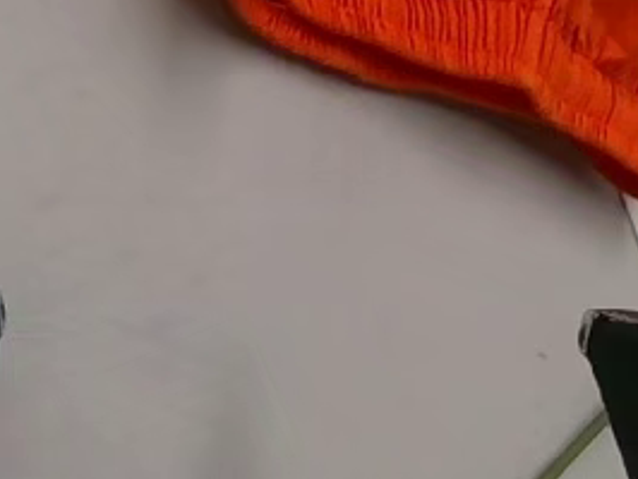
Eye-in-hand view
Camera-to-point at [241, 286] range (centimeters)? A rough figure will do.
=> 21 cm
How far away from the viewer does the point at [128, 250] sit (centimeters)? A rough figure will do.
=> 19 cm
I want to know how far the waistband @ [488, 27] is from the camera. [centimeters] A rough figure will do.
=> 27 cm
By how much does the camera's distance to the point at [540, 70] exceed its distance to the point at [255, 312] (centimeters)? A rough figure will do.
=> 7 cm
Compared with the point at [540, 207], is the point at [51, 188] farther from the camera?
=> no
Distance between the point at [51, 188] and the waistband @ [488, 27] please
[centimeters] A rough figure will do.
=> 14 cm
